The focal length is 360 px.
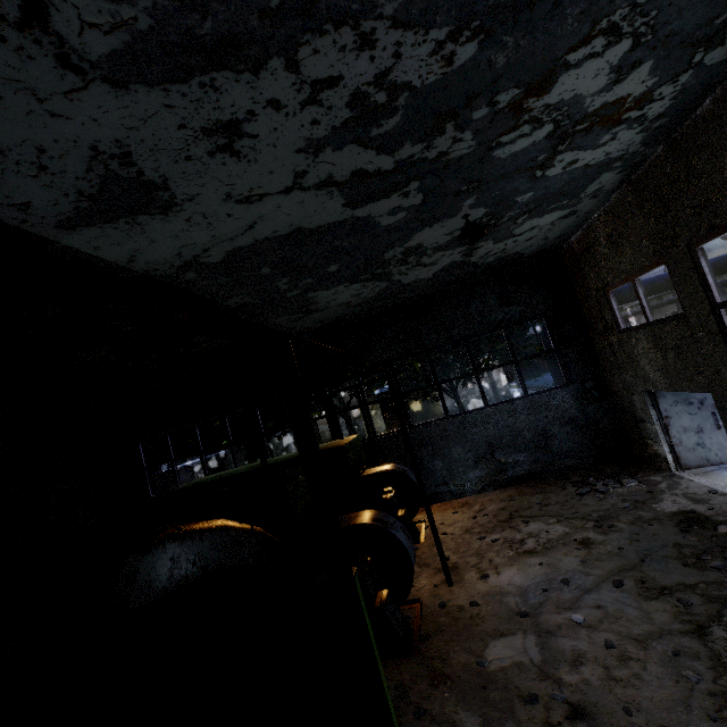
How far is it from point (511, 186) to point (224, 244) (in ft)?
16.6

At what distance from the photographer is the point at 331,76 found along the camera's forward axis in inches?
131

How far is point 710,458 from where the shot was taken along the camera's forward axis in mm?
9094

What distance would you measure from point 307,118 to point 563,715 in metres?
7.05

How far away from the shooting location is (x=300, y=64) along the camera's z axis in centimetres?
313

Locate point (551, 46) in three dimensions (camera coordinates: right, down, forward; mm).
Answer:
(1913, -3231, 3699)

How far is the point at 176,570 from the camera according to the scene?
1.48 meters

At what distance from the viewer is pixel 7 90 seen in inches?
106

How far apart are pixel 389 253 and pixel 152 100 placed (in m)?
5.42

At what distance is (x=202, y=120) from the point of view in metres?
3.40

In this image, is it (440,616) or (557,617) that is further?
(440,616)

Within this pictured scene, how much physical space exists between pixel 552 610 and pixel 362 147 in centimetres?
728

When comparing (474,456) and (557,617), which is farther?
(474,456)

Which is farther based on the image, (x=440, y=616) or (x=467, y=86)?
(x=440, y=616)

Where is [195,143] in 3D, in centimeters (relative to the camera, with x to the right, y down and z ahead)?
(-167, -220, 363)

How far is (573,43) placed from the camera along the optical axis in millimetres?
3750

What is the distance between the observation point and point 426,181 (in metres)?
5.52

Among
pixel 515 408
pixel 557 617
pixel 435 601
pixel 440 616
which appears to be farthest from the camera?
pixel 515 408

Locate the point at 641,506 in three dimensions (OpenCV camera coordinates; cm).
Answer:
(623, 320, 816)

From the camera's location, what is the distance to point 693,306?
7.01 m

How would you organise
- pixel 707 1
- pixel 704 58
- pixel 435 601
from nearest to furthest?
pixel 707 1 < pixel 704 58 < pixel 435 601

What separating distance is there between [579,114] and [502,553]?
805 cm

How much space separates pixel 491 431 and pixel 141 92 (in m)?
11.7
